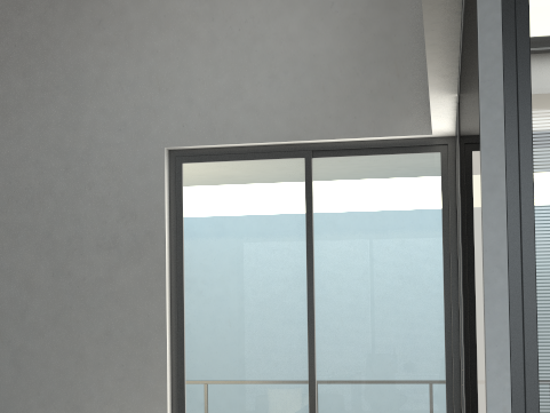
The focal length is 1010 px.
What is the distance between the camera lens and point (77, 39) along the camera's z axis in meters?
7.34

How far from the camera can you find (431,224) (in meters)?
6.91

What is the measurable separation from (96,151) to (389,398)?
2.69m

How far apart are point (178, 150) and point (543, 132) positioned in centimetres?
514

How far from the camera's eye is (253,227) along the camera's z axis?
7.09 meters

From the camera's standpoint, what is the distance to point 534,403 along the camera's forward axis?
2.20 meters

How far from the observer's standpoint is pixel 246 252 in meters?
7.08

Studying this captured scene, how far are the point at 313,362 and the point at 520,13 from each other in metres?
4.88

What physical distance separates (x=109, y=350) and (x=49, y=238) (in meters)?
0.92

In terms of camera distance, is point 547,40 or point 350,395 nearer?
point 547,40

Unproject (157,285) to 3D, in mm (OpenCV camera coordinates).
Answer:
(-825, 553, 7059)

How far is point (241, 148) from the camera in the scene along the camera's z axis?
716 centimetres

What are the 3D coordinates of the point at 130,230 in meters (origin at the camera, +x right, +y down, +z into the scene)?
(-1.02, 0.17, 7.13)

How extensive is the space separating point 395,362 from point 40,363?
2.51 m

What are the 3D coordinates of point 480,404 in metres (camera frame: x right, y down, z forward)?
(0.58, 0.56, 2.84)

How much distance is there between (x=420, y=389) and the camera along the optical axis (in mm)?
6812

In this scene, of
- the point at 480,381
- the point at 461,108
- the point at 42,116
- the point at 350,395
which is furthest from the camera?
the point at 42,116

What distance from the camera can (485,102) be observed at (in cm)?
228

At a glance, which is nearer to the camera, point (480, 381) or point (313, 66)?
point (480, 381)

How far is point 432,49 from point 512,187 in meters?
2.50

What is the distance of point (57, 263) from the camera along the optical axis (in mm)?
7198

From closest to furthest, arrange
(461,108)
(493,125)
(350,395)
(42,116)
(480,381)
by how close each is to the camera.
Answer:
(493,125), (480,381), (461,108), (350,395), (42,116)
